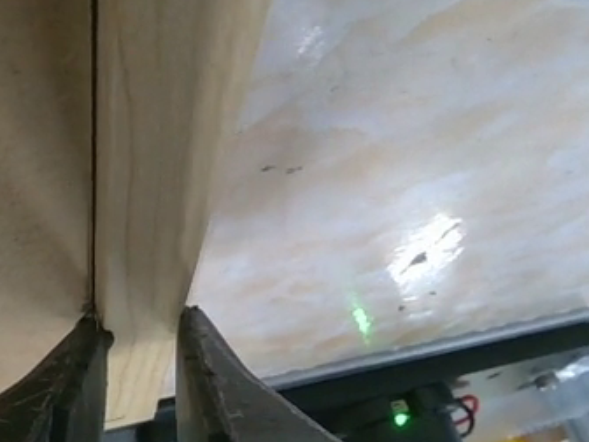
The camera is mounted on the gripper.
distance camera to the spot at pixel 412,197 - 165 millimeters
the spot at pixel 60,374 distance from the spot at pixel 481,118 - 87 millimeters
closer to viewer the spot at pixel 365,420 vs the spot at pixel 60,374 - The spot at pixel 60,374
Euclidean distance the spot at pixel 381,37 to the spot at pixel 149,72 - 35 millimeters
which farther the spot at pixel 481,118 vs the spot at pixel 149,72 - The spot at pixel 481,118
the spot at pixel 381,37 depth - 110 millimeters
